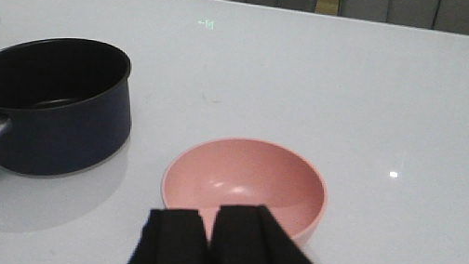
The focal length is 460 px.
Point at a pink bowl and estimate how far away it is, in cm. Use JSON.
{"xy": [231, 171], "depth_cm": 43.8}
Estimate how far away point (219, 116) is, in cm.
56.9
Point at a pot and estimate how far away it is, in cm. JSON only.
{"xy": [48, 99], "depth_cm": 58.0}
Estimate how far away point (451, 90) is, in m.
0.630
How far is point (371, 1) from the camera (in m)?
1.182
